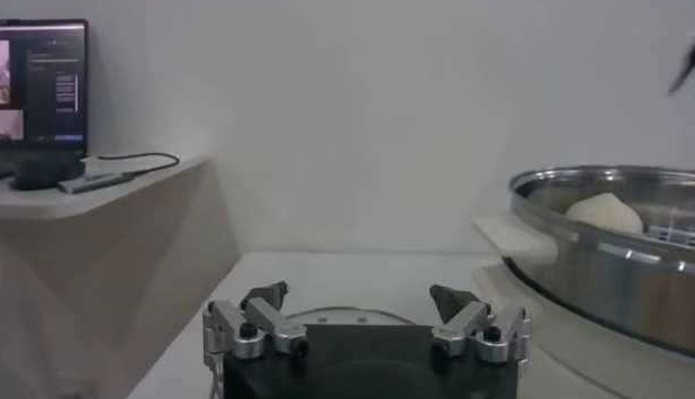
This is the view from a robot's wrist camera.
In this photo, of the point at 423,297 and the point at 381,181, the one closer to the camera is the point at 423,297.
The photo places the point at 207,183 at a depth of 29.4 inches.
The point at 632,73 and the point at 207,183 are 31.3 inches apart.
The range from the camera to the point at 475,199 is 27.5 inches.
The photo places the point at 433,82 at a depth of 26.0 inches.
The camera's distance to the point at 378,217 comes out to 28.6 inches.
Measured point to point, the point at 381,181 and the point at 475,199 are 7.1 inches apart.
